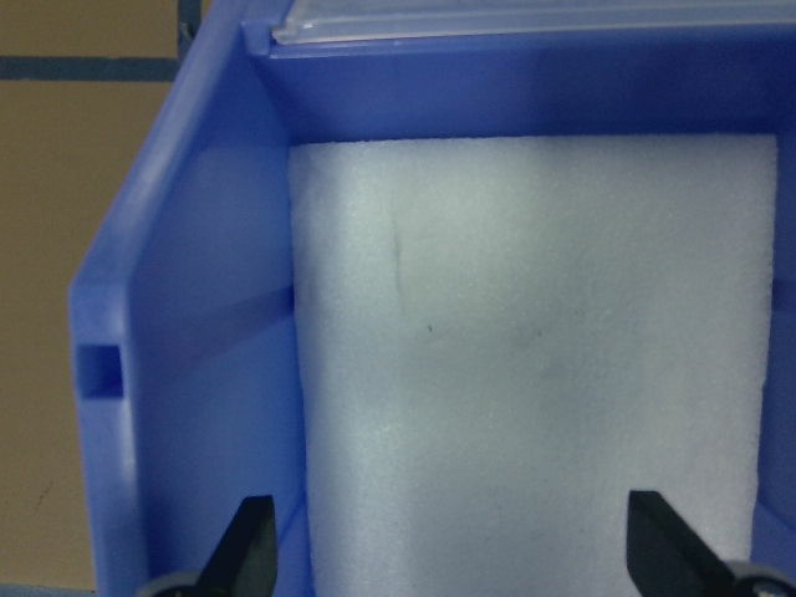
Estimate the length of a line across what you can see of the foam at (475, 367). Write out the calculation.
Actual size ≈ 17.2 cm
Opposite edges: (301, 370), (764, 364)
Size in the image = √((764 − 301)² + (370 − 364)²) = 463 px
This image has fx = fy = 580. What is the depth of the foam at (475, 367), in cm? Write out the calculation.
Distance = focal length × actual size ÷ size in the image = 580 × 17.2 ÷ 463 = 21.5 cm
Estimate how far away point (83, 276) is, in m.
0.114
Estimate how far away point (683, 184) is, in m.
0.207
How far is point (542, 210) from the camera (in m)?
0.211
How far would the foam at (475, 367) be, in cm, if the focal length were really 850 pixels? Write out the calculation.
Distance = focal length × actual size ÷ size in the image = 850 × 17.2 ÷ 463 = 31.6 cm
